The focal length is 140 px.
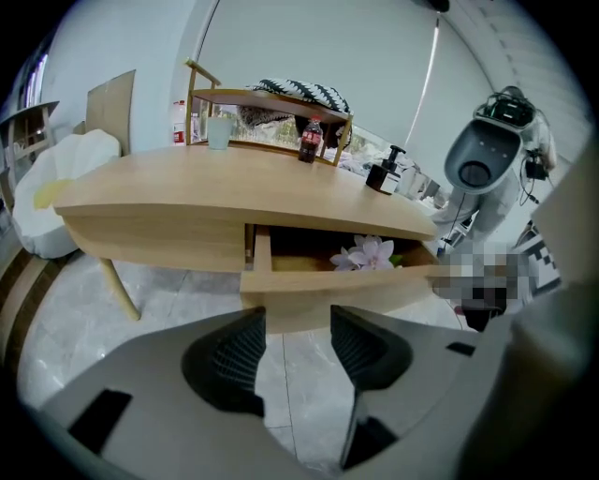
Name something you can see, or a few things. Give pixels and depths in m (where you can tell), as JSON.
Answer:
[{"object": "wooden rack", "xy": [267, 103]}, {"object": "flower", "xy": [370, 253], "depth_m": 0.153}, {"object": "dark bottle", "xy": [308, 143], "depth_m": 0.414}, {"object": "cup", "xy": [218, 131], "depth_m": 0.325}]

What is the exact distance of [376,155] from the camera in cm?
107.7

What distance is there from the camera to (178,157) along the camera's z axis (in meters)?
0.248

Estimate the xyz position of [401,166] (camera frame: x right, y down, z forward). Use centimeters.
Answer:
(84.2, -59.3, 92.1)

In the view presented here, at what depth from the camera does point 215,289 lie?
491 millimetres

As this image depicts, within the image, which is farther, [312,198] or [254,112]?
[254,112]

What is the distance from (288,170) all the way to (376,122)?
3.673ft

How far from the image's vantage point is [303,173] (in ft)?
0.947

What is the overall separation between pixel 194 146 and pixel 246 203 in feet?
1.708

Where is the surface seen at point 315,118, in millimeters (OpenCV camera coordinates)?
(58, -392, 375)

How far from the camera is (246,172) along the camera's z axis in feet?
0.682

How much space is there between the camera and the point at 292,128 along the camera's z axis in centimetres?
74.1

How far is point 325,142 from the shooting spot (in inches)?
29.22

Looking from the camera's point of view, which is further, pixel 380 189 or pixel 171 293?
pixel 171 293

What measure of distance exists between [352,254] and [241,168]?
0.751 ft

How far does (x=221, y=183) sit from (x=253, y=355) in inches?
6.99

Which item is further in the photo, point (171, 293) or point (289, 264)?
point (171, 293)

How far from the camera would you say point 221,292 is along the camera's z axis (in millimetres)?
489
